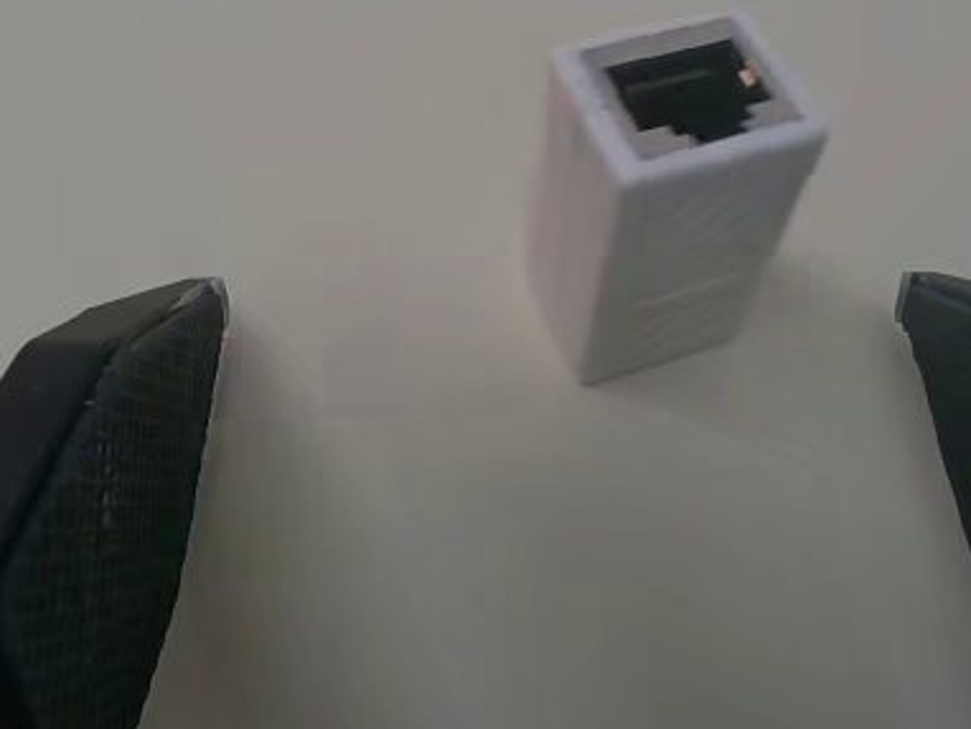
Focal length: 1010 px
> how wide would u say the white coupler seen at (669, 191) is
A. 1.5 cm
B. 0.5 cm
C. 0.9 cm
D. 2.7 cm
D
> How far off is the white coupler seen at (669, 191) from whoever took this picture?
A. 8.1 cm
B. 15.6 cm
A
